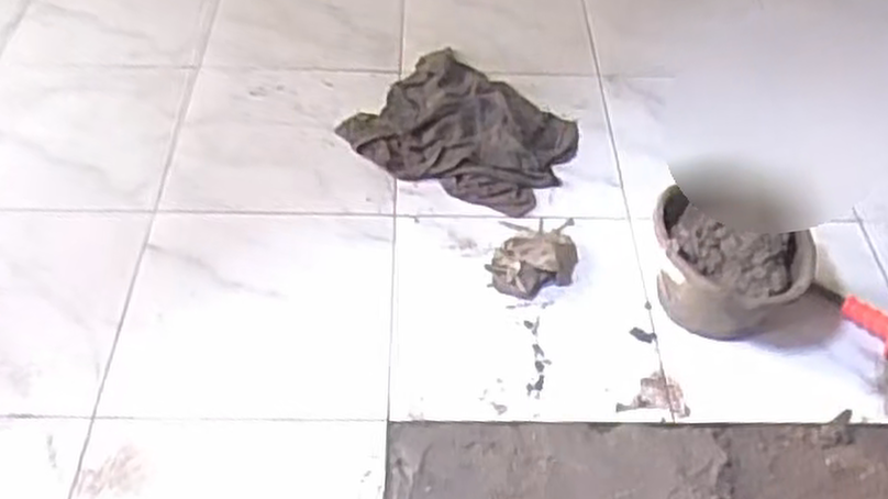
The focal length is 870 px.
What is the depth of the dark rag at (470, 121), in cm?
159.8
